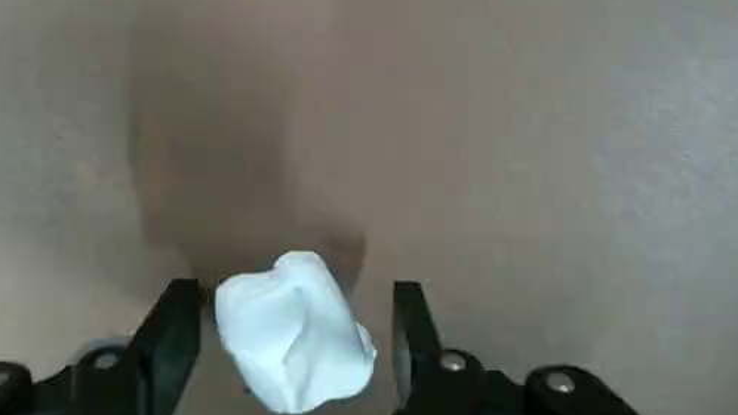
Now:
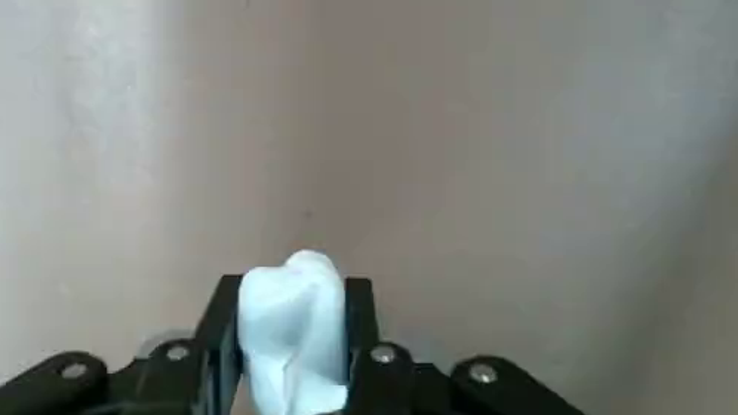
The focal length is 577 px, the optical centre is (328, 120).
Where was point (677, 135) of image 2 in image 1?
out of view
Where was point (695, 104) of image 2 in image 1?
out of view
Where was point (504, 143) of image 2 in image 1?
[635, 130]
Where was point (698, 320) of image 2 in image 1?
out of view
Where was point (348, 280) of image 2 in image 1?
on the gripper
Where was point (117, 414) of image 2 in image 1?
on the gripper
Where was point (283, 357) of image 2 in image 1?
moved
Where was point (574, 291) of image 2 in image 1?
[720, 344]
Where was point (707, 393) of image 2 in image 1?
out of view
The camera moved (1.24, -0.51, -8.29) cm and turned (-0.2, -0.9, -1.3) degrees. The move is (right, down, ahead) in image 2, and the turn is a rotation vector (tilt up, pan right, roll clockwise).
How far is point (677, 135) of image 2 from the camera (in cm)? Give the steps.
In image 1: out of view, so can't triangulate
Depth by eye ≈ 23.5 cm
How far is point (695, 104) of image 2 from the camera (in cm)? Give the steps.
In image 1: out of view, so can't triangulate
Depth by eye ≈ 23.0 cm
